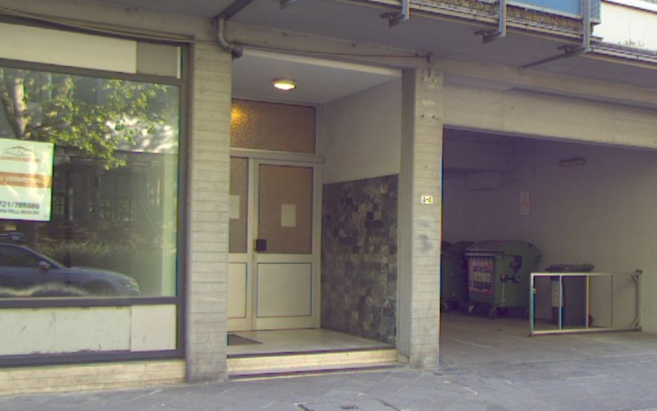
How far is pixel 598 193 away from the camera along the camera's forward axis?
14.1m

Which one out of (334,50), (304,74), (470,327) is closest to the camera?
(334,50)

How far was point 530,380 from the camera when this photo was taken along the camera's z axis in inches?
337

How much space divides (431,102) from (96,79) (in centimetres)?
368

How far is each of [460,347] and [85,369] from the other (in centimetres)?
454

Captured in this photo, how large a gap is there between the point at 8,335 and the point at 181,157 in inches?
88.9

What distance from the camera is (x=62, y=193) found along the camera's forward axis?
1740cm

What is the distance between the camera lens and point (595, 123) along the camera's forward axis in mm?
11352

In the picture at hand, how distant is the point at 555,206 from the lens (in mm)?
15042

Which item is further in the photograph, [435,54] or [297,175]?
[297,175]

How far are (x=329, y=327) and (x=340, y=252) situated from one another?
40.2 inches

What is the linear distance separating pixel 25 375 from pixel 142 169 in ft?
8.94

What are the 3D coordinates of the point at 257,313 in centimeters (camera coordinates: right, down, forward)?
(-95, 142, 1121)

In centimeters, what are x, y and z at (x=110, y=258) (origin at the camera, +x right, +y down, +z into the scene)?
(-302, 72, 1175)

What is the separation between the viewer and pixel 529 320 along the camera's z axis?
533 inches

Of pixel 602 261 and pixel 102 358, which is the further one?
pixel 602 261

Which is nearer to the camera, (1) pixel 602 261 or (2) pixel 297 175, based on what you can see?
(2) pixel 297 175

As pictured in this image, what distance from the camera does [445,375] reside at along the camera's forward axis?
28.1ft

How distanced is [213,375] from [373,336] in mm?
2221

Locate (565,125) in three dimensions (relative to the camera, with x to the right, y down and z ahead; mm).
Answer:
(3308, -1076, 11131)

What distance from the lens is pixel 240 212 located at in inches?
442

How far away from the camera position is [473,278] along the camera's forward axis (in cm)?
1568

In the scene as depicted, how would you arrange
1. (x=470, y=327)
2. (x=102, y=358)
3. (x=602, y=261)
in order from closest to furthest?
(x=102, y=358) < (x=470, y=327) < (x=602, y=261)
